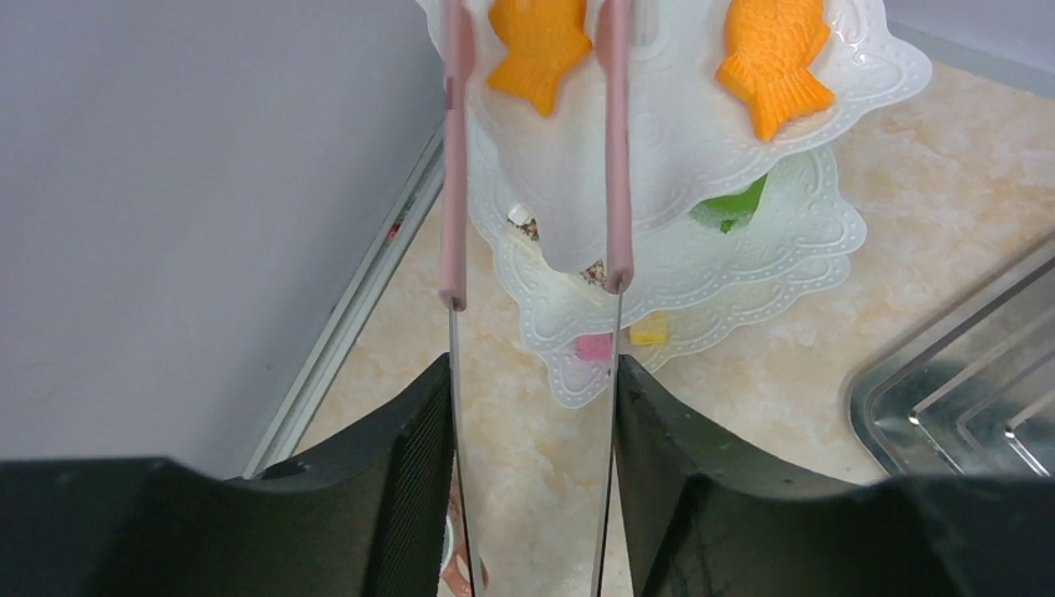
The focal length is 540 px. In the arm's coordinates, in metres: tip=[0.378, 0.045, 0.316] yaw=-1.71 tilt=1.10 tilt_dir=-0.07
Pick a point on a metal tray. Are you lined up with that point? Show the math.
Metal tray: pixel (954, 398)
Spot straight below the gripper: (583, 401)
Gap right in the image ≈ 0.273 m
Gap up in the image ≈ 0.000 m
Image right, in the arm's axes = (cos(yaw), sin(yaw)) = (cos(-1.71), sin(-1.71)) = (-0.139, -0.990)
Image up, in the arm's axes = (-sin(yaw), cos(yaw)) = (0.990, -0.139)
Move = gap right · image right + gap up · image up = 0.273 · (-0.139, -0.990) + 0.000 · (0.990, -0.139) = (-0.038, -0.270) m
Goal = tip + move = (0.378, 0.045) + (-0.038, -0.270) = (0.340, -0.225) m
Distance to move = √((-0.038)² + (-0.270)²) = 0.273 m
Lined up (within 0.02 m)? 0.273 ≥ 0.02, so no
